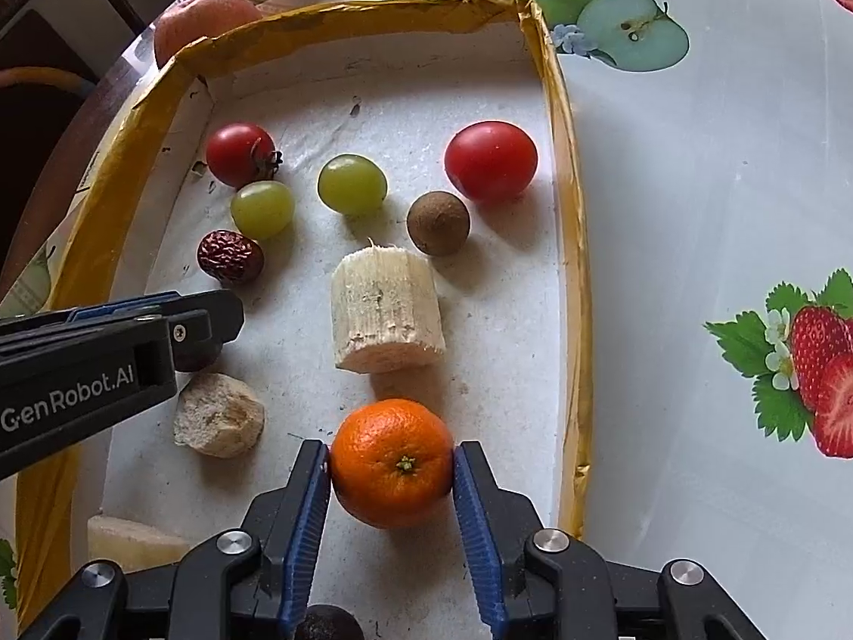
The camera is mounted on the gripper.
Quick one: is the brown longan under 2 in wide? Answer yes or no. Yes.
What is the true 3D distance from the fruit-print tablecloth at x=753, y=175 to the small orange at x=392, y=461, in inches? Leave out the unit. 7.1
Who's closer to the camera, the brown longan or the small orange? small orange
